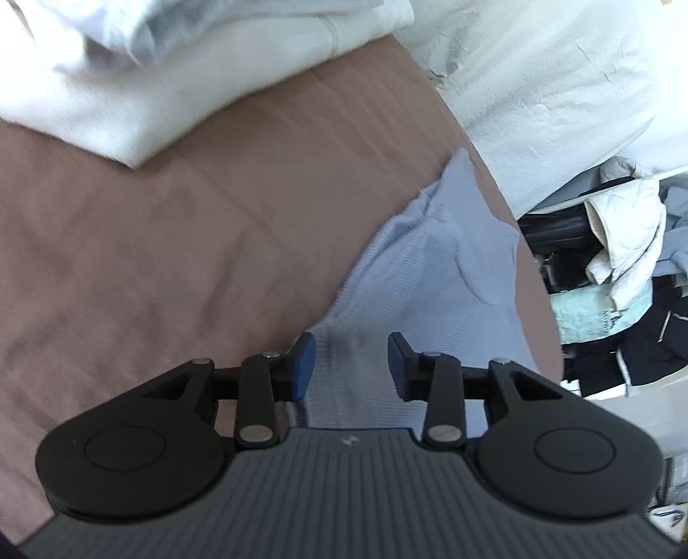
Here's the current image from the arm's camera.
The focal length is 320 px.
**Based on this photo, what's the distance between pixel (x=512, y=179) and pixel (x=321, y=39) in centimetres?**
approx. 72.9 centimetres

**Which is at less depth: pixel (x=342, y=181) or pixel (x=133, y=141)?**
pixel (x=133, y=141)

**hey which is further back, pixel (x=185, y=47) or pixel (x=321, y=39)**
pixel (x=321, y=39)

